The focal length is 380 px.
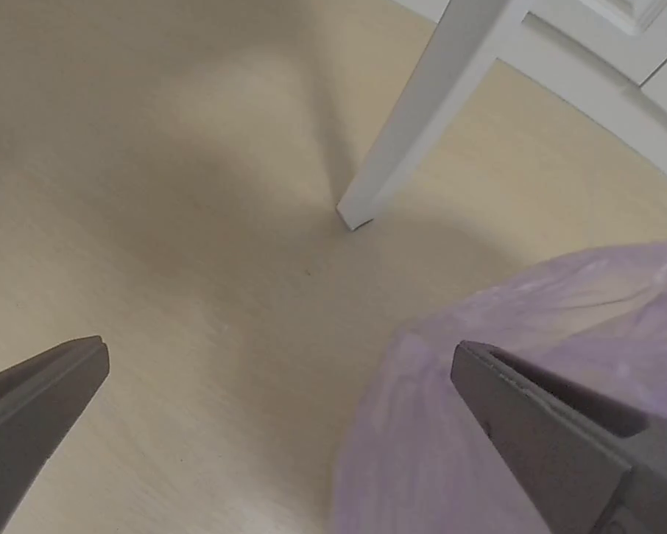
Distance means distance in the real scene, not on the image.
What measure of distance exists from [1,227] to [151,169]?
14.0 cm

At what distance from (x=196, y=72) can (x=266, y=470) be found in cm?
35.2

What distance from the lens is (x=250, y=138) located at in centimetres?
32.3

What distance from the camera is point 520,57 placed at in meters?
0.428

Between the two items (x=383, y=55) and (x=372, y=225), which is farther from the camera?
(x=383, y=55)

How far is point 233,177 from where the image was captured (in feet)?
1.010

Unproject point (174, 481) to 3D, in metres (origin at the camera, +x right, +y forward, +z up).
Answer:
(-0.101, 0.241, -0.152)

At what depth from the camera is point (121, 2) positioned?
1.080ft

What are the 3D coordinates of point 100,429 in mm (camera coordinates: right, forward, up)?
(-154, 236, -122)

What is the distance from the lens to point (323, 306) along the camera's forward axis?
299 millimetres

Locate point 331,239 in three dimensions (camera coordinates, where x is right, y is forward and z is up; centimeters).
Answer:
(-0.1, 31.6, 2.3)

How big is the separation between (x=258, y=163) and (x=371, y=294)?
14.6cm

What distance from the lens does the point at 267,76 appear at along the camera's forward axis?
0.346 meters

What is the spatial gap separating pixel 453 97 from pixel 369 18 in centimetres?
33.5

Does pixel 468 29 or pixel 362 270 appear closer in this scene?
pixel 468 29

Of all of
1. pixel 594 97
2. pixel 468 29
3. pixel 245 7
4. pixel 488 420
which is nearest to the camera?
pixel 488 420

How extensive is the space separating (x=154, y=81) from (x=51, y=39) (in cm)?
15.0

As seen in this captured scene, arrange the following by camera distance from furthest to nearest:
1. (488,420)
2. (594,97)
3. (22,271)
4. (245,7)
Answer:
1. (594,97)
2. (245,7)
3. (22,271)
4. (488,420)

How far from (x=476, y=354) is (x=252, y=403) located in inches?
8.12

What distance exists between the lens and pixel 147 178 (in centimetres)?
28.8

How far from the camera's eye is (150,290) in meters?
0.268

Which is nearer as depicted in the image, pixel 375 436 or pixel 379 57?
pixel 375 436

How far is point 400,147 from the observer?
20.7 cm
